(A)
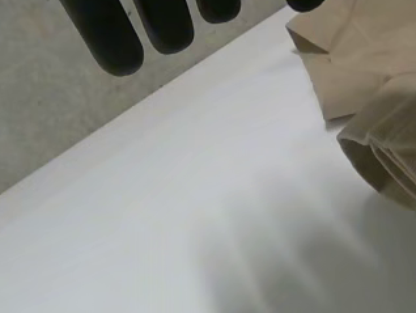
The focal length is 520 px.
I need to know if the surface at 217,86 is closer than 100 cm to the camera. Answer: yes
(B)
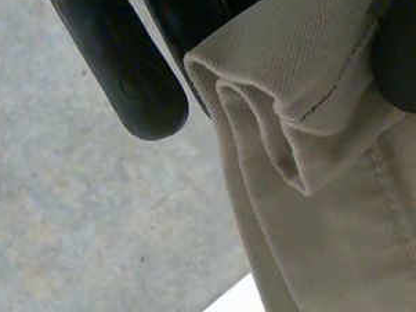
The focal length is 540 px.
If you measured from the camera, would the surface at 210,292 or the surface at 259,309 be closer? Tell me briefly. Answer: The surface at 259,309, it seems.
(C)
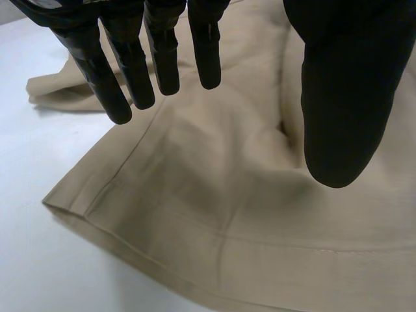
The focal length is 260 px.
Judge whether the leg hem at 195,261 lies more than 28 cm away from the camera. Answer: no
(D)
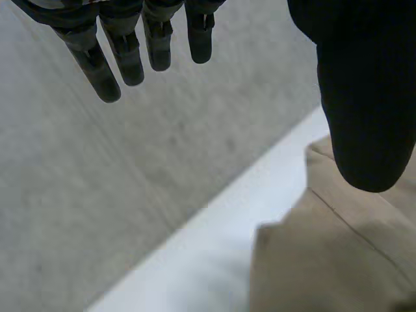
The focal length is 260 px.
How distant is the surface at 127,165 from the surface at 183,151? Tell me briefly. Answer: Looks like 11.8 cm.
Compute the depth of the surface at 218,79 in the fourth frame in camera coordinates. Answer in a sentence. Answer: The depth is 61.1 cm.
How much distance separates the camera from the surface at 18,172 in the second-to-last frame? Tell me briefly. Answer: Around 24.4 cm.
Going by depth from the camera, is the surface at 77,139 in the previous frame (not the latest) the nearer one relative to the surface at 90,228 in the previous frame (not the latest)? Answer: no
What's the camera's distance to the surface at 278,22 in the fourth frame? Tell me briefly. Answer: Maybe 74.8 cm.
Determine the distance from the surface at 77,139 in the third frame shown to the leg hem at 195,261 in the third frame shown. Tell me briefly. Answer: Straight line: 18.3 cm.
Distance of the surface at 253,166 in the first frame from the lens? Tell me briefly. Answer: Roughly 33.4 cm from the viewpoint.
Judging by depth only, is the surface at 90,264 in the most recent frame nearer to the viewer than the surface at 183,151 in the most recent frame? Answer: yes
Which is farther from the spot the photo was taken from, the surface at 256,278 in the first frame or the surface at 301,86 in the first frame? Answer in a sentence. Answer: The surface at 301,86 in the first frame lies farther out.
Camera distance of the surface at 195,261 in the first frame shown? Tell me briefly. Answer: About 28.3 cm from the camera.
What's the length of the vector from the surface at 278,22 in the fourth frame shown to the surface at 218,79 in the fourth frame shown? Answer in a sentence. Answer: I'd say 31.4 cm.
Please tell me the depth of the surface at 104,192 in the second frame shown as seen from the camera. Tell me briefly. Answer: 66.0 cm.
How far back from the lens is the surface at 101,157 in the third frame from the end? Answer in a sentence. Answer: The depth is 65.7 cm.
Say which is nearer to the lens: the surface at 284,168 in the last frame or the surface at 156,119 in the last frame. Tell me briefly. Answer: the surface at 284,168 in the last frame
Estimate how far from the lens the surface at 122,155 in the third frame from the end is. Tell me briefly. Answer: Approximately 66.2 cm.
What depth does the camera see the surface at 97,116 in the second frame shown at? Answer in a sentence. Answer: It's roughly 65.3 cm from the lens.
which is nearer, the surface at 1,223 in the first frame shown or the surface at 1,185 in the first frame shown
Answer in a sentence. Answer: The nearer one is the surface at 1,223 in the first frame shown.
